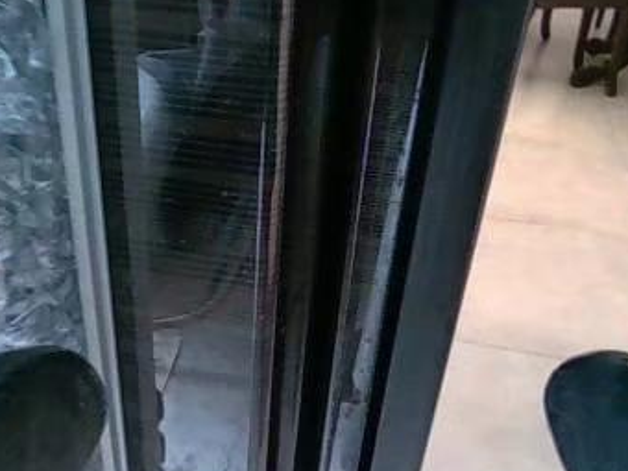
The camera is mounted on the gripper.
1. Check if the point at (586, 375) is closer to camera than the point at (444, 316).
Yes.
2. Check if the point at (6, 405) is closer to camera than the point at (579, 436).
Yes.
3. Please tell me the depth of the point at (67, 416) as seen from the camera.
About 3.5 in from the camera.
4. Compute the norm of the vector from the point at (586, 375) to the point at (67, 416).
My estimate is 2.6 in.
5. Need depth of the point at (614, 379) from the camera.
3.5 in.
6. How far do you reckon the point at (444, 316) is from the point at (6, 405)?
I get 4.2 in.
